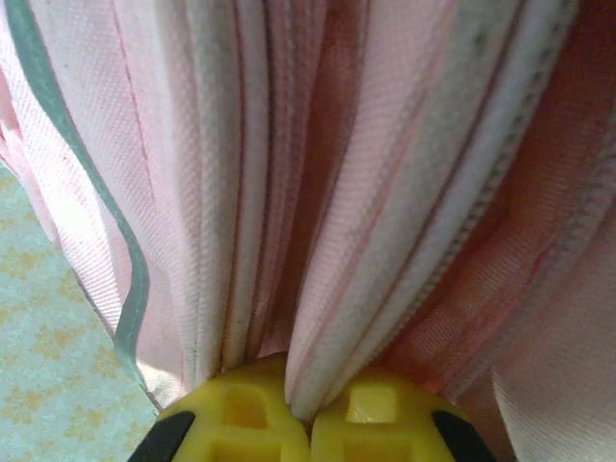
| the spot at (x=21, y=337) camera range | 23.3 inches |
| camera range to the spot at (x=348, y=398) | 2.8 inches |
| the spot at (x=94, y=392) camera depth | 24.5 inches |
